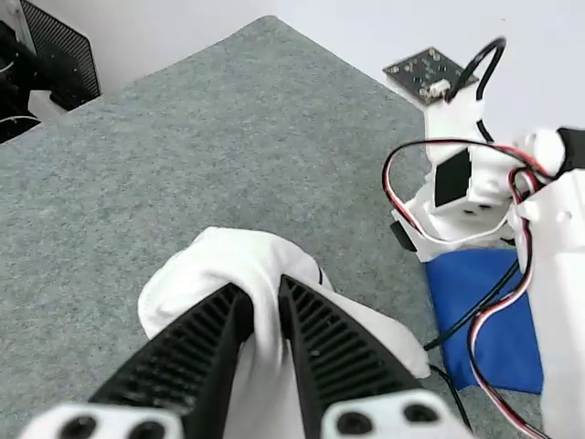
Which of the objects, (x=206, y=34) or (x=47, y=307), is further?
(x=206, y=34)

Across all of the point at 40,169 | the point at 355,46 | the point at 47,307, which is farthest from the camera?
the point at 355,46

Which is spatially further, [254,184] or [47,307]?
[254,184]

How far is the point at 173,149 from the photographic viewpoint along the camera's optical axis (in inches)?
21.04

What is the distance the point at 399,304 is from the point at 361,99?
1.050 feet

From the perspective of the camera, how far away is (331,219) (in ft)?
1.605

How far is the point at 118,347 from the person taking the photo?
0.382 metres

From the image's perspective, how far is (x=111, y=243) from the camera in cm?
44.7

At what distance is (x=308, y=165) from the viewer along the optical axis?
535 mm

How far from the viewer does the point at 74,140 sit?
1.750 feet

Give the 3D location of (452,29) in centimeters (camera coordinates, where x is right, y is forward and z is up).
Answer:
(24.1, 59.2, 26.2)

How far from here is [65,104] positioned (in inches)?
42.13

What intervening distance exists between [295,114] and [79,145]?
286 mm

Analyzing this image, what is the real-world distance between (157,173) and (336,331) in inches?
17.67

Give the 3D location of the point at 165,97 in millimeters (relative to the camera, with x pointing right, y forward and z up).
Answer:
(-166, 591, 166)

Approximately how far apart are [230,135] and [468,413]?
0.411m

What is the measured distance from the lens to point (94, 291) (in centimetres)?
41.4

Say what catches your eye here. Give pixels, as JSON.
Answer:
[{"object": "white shirt", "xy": [210, 261]}]
